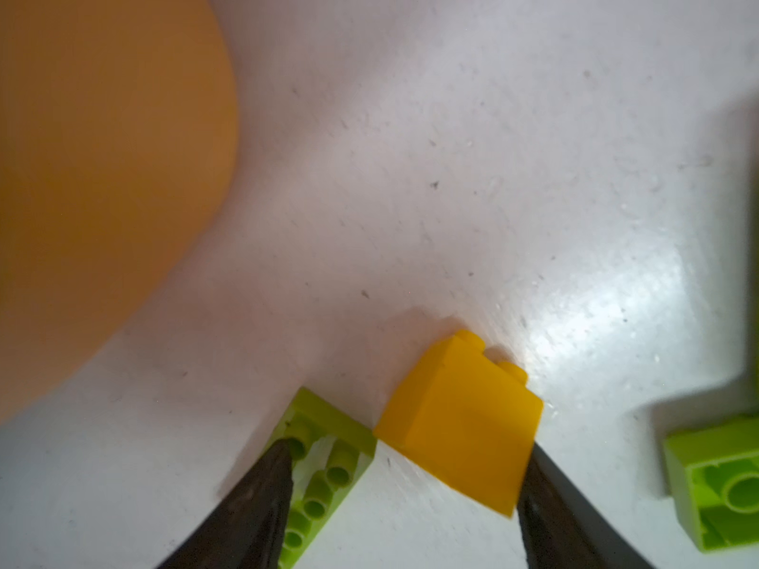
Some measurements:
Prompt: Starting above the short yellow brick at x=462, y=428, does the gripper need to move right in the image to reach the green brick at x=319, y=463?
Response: no

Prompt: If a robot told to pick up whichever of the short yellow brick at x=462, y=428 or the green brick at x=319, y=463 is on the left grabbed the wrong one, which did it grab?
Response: the short yellow brick

